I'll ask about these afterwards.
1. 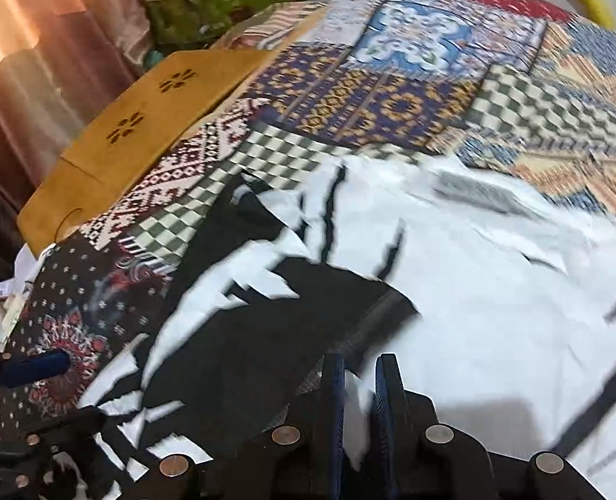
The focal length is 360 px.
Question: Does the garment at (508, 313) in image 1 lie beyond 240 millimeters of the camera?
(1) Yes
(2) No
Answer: 2

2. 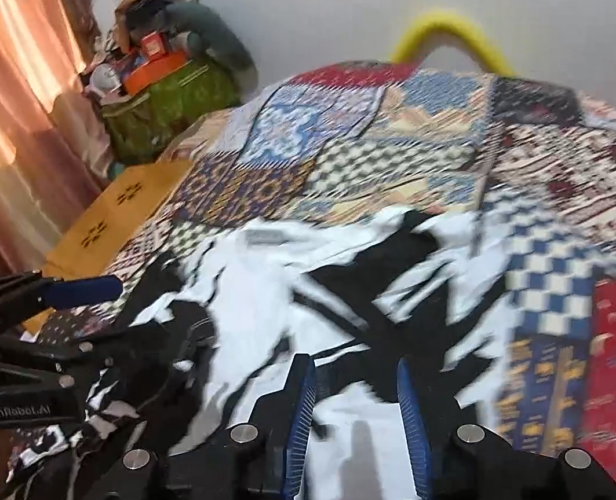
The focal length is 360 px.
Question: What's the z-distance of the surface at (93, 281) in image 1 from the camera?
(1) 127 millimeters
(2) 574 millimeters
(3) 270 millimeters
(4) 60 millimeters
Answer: 3

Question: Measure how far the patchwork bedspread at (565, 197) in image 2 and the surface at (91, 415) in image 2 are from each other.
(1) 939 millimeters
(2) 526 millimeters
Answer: 2

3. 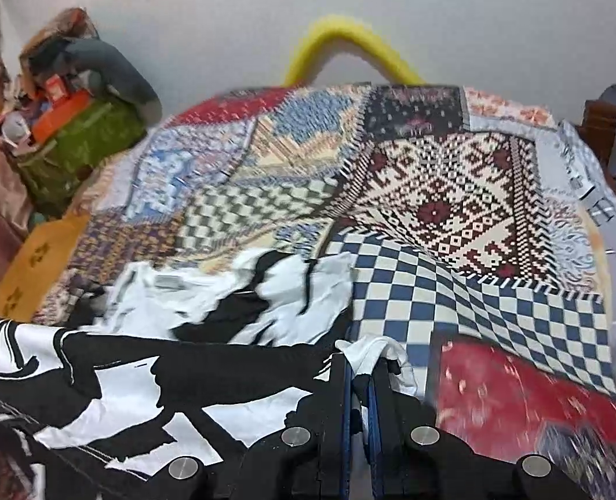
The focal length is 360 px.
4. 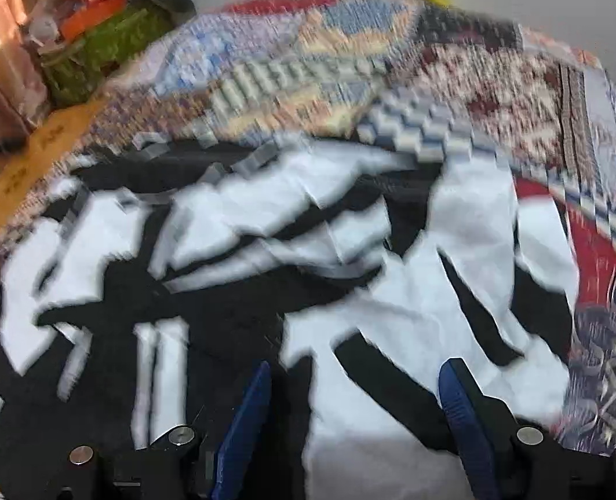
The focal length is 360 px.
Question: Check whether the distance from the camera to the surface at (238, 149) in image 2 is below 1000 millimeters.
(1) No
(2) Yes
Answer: 2

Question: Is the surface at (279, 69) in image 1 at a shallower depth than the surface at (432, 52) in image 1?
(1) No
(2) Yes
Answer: 1

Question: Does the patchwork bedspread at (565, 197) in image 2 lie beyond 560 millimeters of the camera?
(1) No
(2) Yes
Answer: 1

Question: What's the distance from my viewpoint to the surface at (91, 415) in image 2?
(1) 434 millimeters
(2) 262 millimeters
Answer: 2

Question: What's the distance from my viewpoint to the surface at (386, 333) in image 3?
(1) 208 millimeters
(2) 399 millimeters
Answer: 1

